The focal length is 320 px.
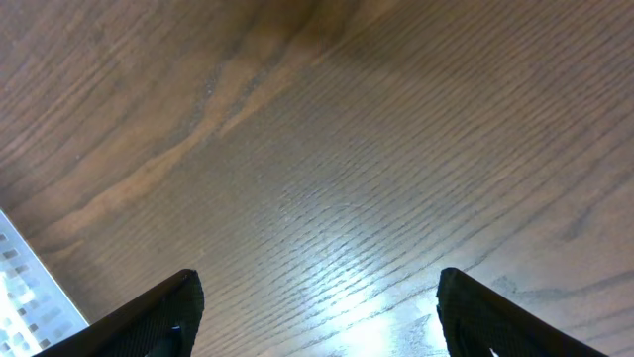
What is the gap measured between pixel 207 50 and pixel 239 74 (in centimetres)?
2.5

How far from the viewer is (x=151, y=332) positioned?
0.068 metres

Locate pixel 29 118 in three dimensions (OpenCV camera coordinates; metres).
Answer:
(-0.203, -0.042, 0.227)

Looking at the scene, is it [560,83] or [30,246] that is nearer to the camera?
[560,83]

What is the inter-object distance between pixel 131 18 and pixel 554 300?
329 millimetres

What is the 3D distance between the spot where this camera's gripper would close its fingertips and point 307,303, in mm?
147

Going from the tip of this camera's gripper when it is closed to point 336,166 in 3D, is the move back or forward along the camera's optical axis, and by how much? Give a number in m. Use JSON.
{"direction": "forward", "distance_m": 0.113}

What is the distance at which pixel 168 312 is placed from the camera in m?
0.075

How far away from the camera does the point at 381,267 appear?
218 millimetres

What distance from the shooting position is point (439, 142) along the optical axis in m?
0.197

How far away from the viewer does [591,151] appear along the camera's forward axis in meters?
0.187

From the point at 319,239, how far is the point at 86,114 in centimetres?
18.3

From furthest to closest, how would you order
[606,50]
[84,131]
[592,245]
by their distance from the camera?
1. [84,131]
2. [592,245]
3. [606,50]

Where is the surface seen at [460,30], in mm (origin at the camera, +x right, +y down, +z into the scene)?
(84, -84, 183)

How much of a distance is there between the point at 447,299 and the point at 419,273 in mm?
135

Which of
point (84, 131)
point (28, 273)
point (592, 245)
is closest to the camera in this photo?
point (592, 245)

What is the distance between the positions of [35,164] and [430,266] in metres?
0.292

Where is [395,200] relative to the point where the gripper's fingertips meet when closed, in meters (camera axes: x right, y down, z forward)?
(0.053, -0.020, 0.113)

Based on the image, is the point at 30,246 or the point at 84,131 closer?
the point at 84,131

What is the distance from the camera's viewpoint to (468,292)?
0.077 metres

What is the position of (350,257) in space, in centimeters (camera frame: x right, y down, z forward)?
(2.5, 5.4, 21.9)

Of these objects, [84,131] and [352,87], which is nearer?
[352,87]

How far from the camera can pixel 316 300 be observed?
0.229 metres

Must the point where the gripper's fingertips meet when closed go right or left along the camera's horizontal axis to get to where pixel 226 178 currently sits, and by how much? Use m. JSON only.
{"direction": "left", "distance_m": 0.059}

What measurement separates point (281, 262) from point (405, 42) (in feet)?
0.535

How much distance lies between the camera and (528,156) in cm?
19.2

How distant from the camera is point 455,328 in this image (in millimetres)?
84
